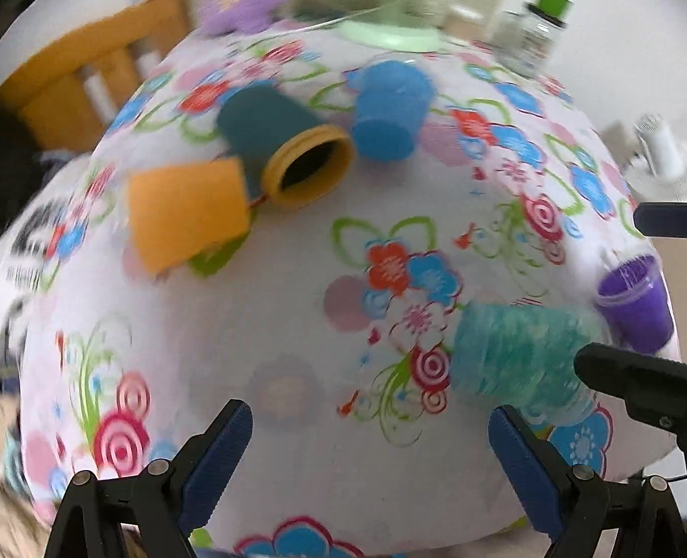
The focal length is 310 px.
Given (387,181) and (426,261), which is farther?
(387,181)

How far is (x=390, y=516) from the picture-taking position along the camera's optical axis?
0.141 metres

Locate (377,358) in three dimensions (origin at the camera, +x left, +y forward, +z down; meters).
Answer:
(-0.021, 0.182, 0.048)

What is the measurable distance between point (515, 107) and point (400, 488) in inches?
17.52

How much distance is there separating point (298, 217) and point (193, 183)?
0.268 ft

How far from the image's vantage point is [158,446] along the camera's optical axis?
148 millimetres

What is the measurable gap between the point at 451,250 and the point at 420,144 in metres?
0.114

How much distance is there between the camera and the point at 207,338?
180mm

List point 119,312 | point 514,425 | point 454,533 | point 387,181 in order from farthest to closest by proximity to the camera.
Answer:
point 387,181 > point 119,312 > point 454,533 > point 514,425

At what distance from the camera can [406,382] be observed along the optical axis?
0.177 meters

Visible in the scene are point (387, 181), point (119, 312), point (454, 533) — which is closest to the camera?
point (454, 533)

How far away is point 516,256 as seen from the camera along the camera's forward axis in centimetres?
22.1

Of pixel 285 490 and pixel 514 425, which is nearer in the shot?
pixel 514 425

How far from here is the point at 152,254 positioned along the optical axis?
154 millimetres

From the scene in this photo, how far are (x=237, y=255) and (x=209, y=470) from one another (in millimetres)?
154

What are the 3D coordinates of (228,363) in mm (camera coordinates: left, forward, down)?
(71, 175, 50)

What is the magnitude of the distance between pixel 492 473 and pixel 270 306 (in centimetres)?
18.1

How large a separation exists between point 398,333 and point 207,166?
6.29 inches

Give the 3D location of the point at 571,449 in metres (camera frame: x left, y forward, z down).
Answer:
(-0.171, 0.159, 0.124)

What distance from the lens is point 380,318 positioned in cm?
19.2

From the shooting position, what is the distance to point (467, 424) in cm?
16.7

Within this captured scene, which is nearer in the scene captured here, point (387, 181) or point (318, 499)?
point (318, 499)

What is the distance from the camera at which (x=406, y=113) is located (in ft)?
0.679
